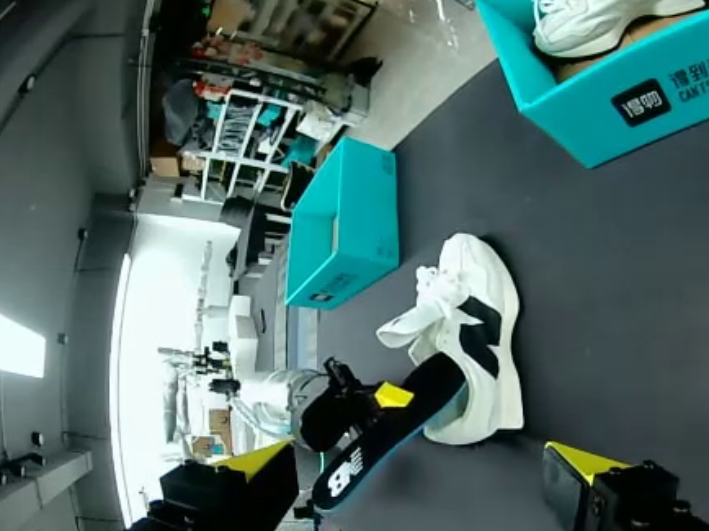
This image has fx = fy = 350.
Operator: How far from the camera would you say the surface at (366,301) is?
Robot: 79.4 cm
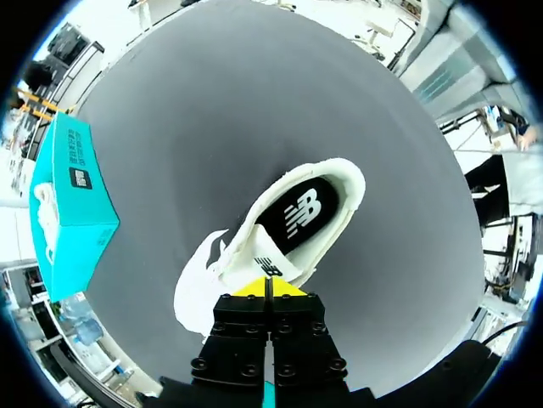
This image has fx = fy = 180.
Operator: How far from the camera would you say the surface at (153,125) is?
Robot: 25.7 cm
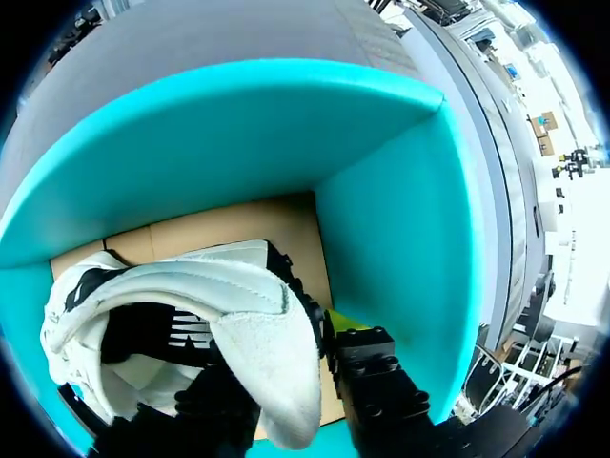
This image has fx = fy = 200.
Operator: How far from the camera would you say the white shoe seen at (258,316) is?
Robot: 6.2 cm
